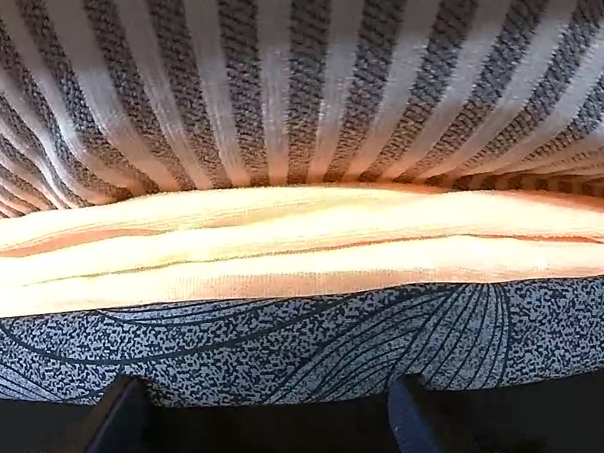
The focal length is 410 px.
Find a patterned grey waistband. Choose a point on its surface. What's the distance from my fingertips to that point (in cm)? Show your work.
Where the fingertips would meet: at (261, 377), depth ≈ 13.1 cm
Patterned grey waistband: at (463, 336), depth ≈ 11.9 cm
Forward = object depth - fingertip depth = 11.9 - 13.1 = -1.2 cm
Right of the fingertips ≈ 6.6 cm
Down from the fingertips ≈ -1.4 cm
Straight-line distance = sqrt(forward^2 + right^2 + down^2) = sqrt((-1.2)^2 + 6.6^2 + (-1.4)^2) = 6.9 cm
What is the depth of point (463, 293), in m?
0.121
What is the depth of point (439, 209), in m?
0.112
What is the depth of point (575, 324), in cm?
11.4
